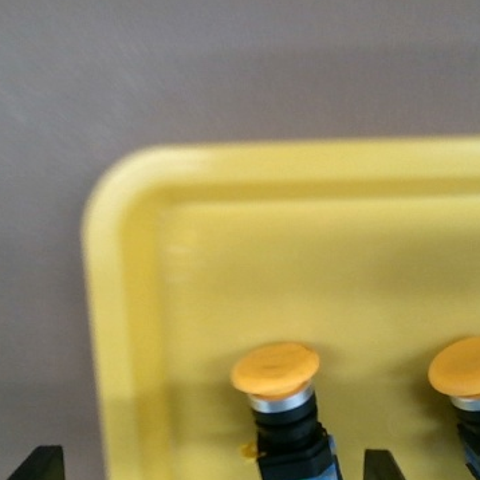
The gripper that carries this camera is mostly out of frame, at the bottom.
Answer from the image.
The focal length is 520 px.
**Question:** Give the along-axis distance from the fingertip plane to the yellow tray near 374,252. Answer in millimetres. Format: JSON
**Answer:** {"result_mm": 78}

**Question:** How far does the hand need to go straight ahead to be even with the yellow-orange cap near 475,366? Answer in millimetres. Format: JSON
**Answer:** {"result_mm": 57}

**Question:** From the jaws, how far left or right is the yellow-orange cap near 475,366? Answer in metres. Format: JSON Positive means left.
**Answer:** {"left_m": -0.105}

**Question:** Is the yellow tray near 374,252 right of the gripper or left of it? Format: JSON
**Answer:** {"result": "right"}

